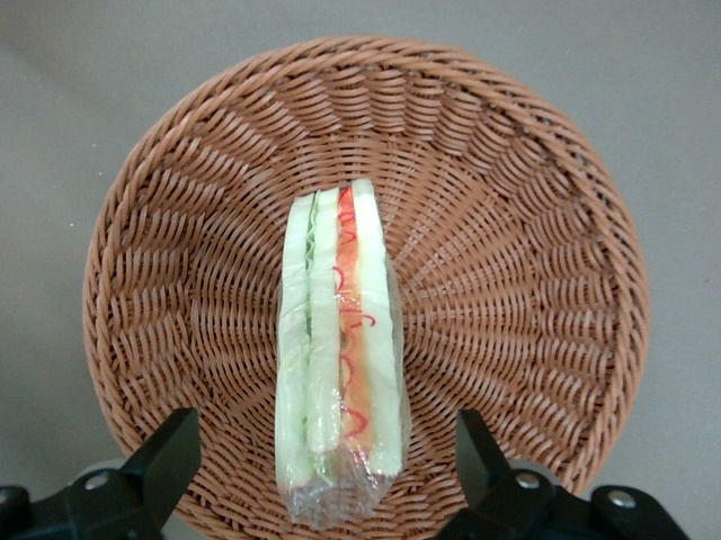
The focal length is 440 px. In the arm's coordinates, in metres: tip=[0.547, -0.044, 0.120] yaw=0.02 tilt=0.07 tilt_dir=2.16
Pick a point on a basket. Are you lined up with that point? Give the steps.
Basket: at (507, 282)
Spot straight below the gripper: (331, 415)
Offset right in the image ≈ 0.095 m
Offset up in the image ≈ 0.037 m
Image right, in the arm's axes = (cos(yaw), sin(yaw)) = (cos(0.02), sin(0.02)) = (1.000, 0.020)
Image up, in the arm's axes = (-sin(yaw), cos(yaw)) = (-0.020, 1.000)
Move = offset right * image right + offset up * image up = 0.095 * (1.000, 0.020) + 0.037 * (-0.020, 1.000) = (0.094, 0.039) m
New position = tip + move = (0.547, -0.044) + (0.094, 0.039) = (0.641, -0.005) m
Length of the move = sqrt(0.094^2 + 0.039^2) = 0.102 m
Lined up (within 0.02 m)? 0.102 >= 0.02, so no
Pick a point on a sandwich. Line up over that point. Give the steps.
Sandwich: at (339, 360)
Spot straight below the gripper: (331, 415)
Offset right in the image ≈ 0.002 m
Offset up in the image ≈ 0.017 m
Image right, in the arm's axes = (cos(yaw), sin(yaw)) = (cos(0.02), sin(0.02)) = (1.000, 0.020)
Image up, in the arm's axes = (-sin(yaw), cos(yaw)) = (-0.020, 1.000)
Move = offset right * image right + offset up * image up = 0.002 * (1.000, 0.020) + 0.017 * (-0.020, 1.000) = (0.002, 0.017) m
New position = tip + move = (0.547, -0.044) + (0.002, 0.017) = (0.549, -0.027) m
Length of the move = sqrt(0.002^2 + 0.017^2) = 0.017 m
Already lined up (within 0.02 m)? 0.017 < 0.02, so yes
